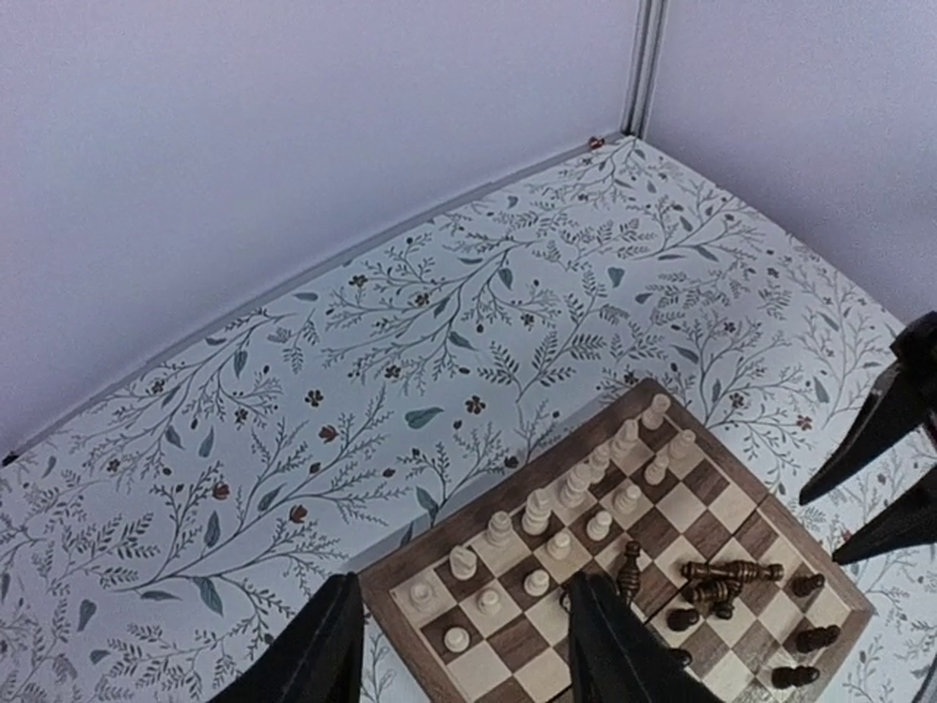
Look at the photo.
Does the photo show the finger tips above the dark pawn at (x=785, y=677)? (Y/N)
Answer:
Y.
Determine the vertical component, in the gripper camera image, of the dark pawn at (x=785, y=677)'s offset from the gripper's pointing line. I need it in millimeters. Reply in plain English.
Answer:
Should be 213 mm down.
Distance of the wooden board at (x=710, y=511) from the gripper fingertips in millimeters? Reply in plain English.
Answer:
304 mm, roughly.
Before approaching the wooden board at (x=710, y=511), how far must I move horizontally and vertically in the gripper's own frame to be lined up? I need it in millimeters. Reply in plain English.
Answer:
You'd move 182 mm right and 165 mm down.
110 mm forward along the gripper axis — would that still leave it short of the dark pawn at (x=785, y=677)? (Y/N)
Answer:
N.
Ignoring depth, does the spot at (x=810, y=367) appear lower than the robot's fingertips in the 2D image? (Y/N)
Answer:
N.
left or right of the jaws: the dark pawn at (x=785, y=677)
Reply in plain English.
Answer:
The answer is right.
